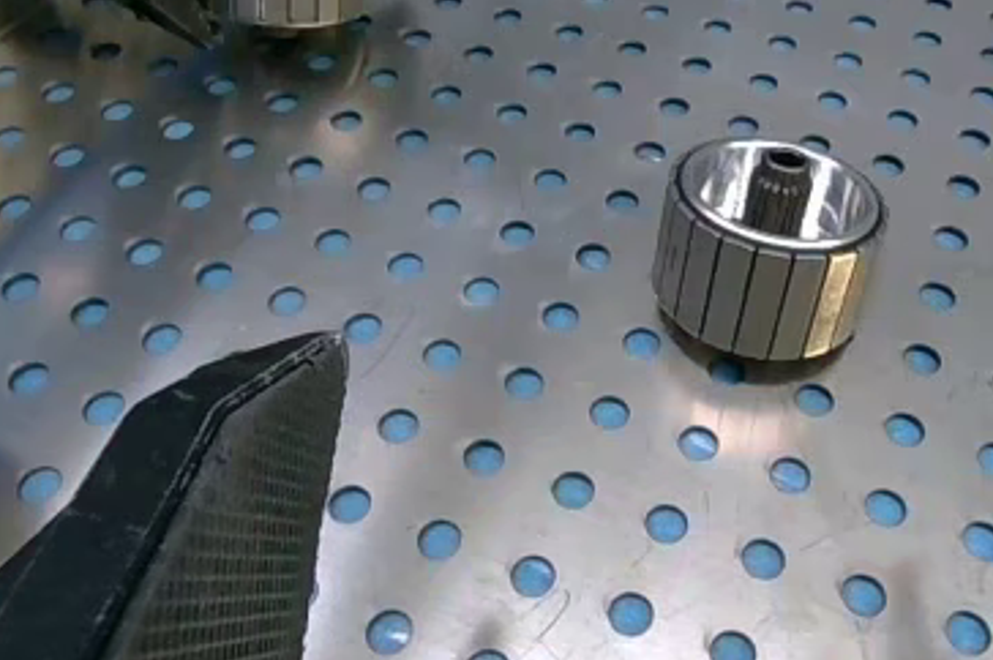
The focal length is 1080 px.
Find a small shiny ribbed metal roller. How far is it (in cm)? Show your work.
Position in the image: (770, 235)
Endpoints: (732, 353), (794, 144)
Apparent span = √((794 - 732)² + (353 - 144)²) = 218 px
Actual span ≈ 3.6 cm
Depth = focal length × actual span / apparent span = 1080 × 3.6 / 218 = 17.8 cm
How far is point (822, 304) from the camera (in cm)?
17.0
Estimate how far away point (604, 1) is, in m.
0.253
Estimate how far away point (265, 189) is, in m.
0.207
